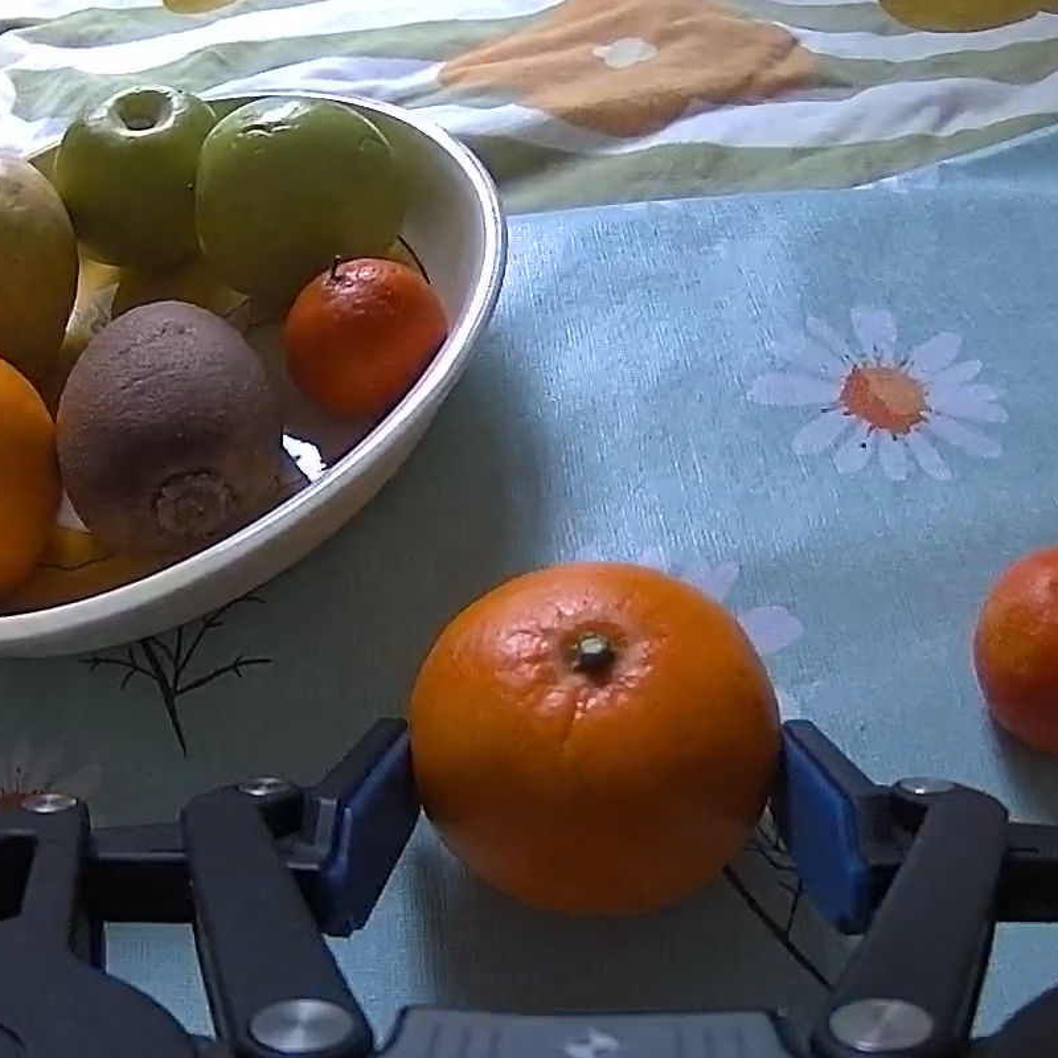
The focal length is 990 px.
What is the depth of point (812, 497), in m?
0.209
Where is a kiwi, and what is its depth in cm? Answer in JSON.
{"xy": [167, 423], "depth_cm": 17.7}
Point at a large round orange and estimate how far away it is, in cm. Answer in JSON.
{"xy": [593, 722], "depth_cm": 11.6}
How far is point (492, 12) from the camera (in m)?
0.786
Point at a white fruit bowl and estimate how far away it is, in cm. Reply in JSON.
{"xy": [454, 233], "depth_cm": 23.1}
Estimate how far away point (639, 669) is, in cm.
12.0
